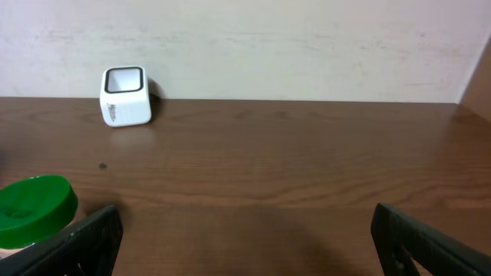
### Where does the green lid sit, left or right, with respect to the gripper?
To center on the green lid, the arm must translate left.

### What is the forward (approach-axis) distance from the jaw tips to the green lid?
The gripper's remaining advance to be level with the green lid is 9.5 centimeters.

